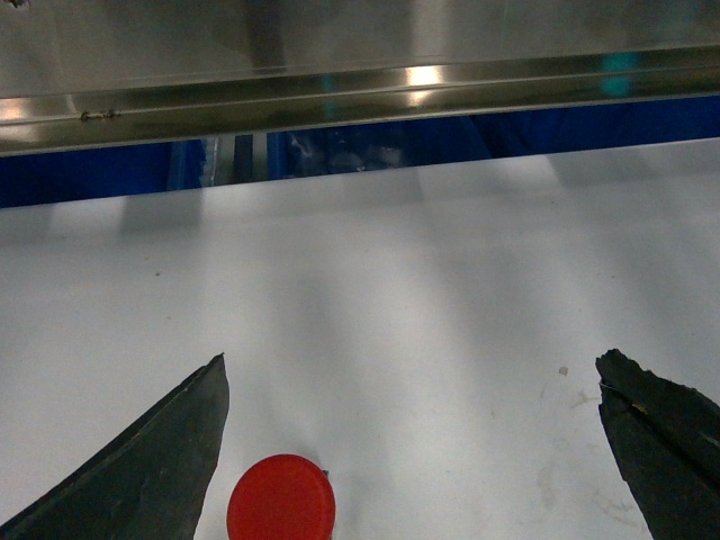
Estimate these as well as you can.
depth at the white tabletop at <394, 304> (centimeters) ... 28.4
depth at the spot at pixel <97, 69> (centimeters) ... 20.4
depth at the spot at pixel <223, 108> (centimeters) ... 24.5
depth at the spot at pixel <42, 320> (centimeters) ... 27.4
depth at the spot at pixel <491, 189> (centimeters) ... 33.5
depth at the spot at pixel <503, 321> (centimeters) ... 28.0
